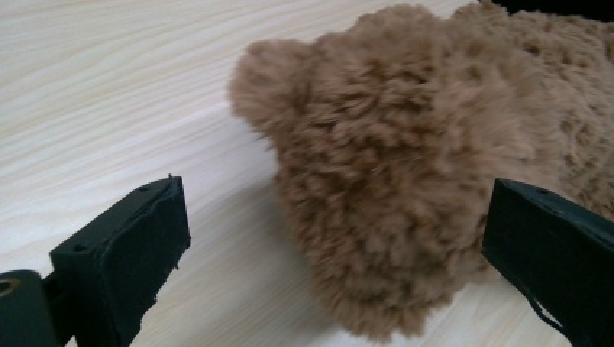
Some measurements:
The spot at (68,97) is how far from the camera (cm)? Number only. 20.0
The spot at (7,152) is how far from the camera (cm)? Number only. 17.5
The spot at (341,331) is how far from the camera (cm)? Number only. 17.7
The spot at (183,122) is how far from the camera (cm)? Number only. 21.4
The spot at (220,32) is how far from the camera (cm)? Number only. 26.5
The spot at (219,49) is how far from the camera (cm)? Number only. 25.5
